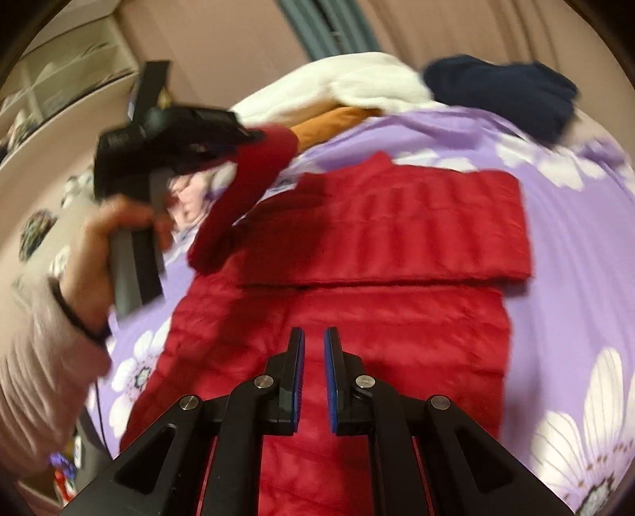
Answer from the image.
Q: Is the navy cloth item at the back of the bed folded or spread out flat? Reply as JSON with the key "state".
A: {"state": "folded"}
Q: Please compute the straight-line distance between the red quilted puffer jacket @ (377, 278) and the surface at (437, 239).
A: 6.4 cm.
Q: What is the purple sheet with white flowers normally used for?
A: It is normally used to cover a bed or mattress.
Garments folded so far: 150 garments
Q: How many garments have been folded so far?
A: 150 garments
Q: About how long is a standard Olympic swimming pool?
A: About 50 metres
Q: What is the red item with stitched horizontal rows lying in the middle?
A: It is a quilted puffer jacket.
